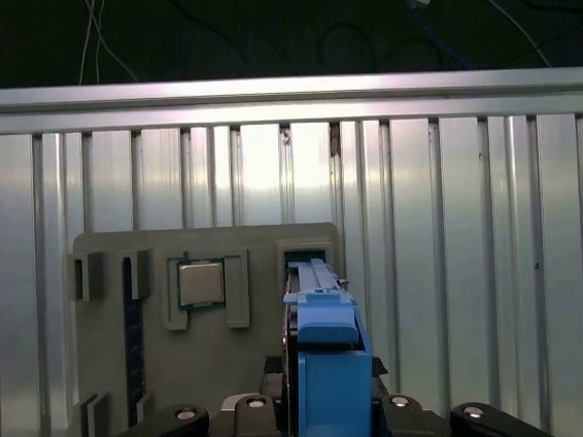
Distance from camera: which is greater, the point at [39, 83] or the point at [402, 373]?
the point at [39, 83]
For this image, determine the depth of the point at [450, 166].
about 32.9 centimeters
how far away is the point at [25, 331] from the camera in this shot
about 32.7 centimeters
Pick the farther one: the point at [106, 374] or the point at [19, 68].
the point at [19, 68]
